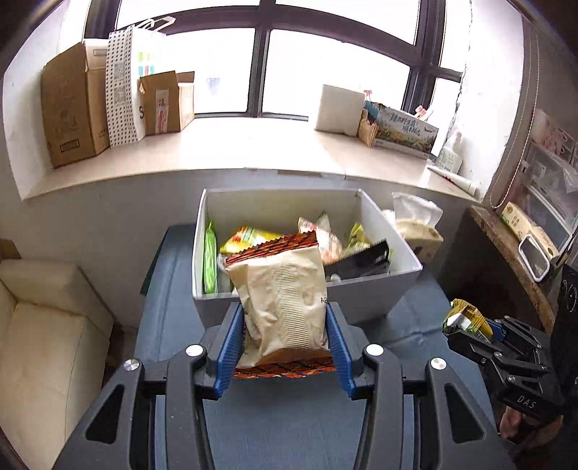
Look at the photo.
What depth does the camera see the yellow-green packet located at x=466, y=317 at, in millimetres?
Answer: About 135 millimetres.
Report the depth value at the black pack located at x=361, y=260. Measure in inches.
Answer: Close to 10.1 inches.
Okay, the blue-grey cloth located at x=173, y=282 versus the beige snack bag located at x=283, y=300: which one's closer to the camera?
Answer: The beige snack bag sits closer.
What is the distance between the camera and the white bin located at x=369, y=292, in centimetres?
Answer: I'd say 26.3 centimetres.
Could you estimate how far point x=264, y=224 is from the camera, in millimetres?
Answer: 400 millimetres from the camera.
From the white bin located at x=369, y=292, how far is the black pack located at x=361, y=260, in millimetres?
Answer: It comes to 43 millimetres.
